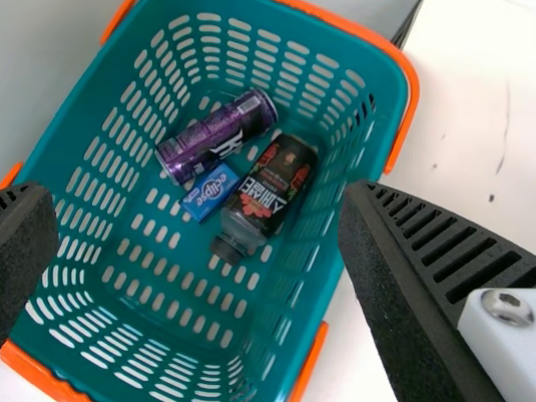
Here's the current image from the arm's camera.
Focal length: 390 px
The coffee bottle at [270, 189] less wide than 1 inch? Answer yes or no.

No.

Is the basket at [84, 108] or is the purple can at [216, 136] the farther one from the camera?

The purple can is further.

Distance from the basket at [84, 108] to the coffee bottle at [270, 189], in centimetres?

Roughly 21.2 centimetres.

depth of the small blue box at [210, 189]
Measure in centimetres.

Close to 48.0 centimetres.

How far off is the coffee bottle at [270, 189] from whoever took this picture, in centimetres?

Around 43.5 centimetres.

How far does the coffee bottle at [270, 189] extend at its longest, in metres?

Roughly 0.159 metres.

